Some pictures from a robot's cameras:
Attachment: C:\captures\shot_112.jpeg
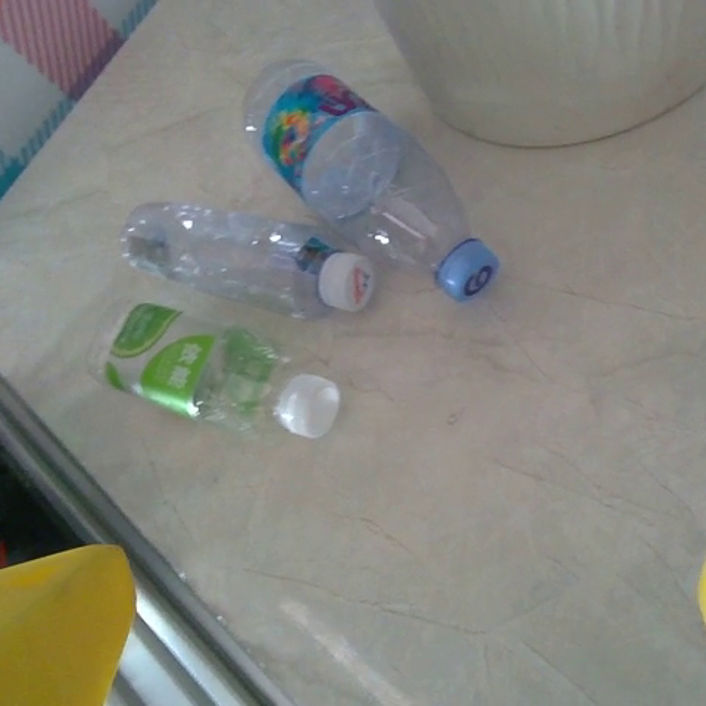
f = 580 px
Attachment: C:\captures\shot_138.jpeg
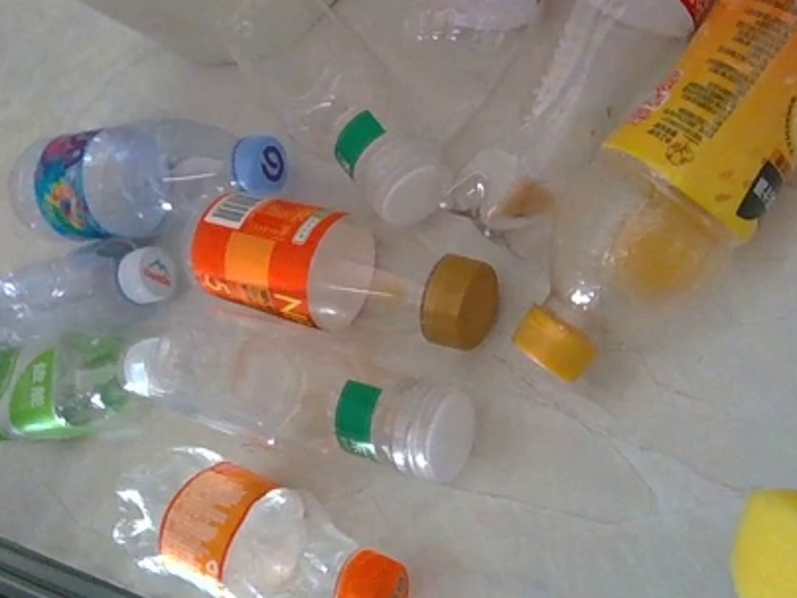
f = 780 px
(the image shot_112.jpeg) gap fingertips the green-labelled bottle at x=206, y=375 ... 0.245 m
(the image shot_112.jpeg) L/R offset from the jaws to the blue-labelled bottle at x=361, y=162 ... Left: 0.027 m
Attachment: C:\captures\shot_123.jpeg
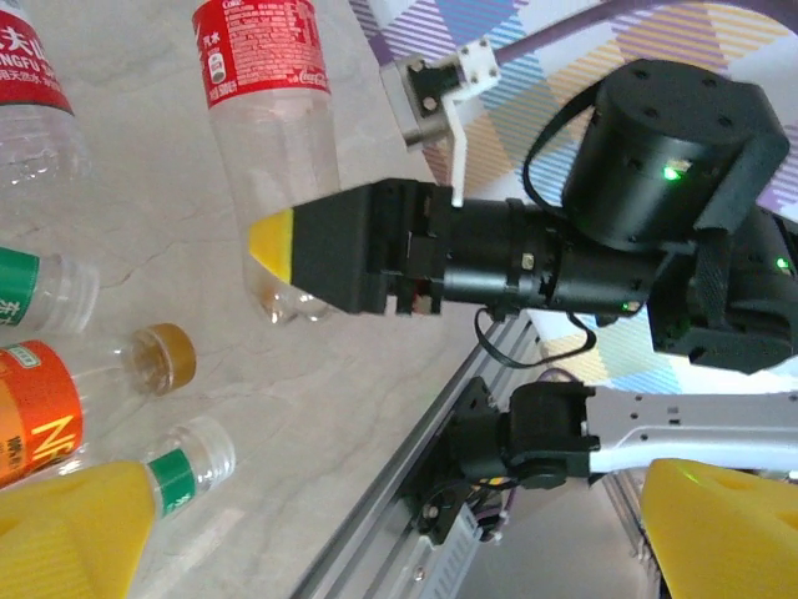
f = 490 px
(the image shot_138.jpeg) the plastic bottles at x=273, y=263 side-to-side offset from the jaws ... Left: 0.030 m
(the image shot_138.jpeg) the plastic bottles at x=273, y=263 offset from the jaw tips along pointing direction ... 0.254 m
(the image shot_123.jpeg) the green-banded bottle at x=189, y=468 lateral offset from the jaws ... Left: 0.107 m
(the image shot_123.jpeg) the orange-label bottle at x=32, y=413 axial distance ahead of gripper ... 0.094 m
